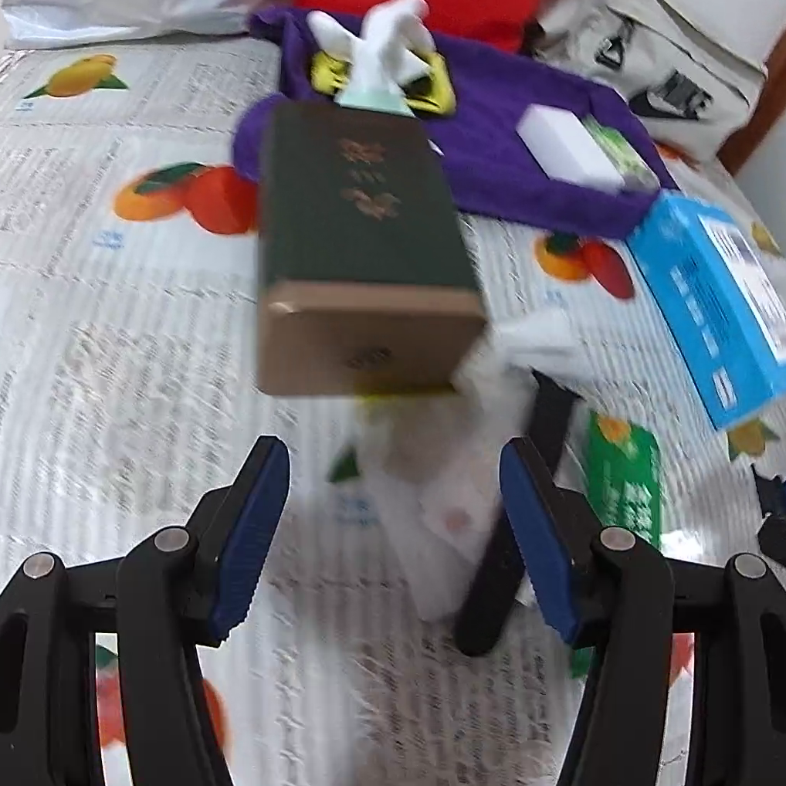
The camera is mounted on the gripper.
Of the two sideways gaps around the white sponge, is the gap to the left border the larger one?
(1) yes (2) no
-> (1) yes
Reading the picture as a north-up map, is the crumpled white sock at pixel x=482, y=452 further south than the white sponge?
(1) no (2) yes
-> (2) yes
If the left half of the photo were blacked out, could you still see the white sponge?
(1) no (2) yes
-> (2) yes
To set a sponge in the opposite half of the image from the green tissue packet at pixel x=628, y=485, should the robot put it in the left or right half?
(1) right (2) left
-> (2) left
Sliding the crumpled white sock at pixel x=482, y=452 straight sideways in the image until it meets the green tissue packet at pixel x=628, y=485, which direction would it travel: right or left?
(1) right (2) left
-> (1) right
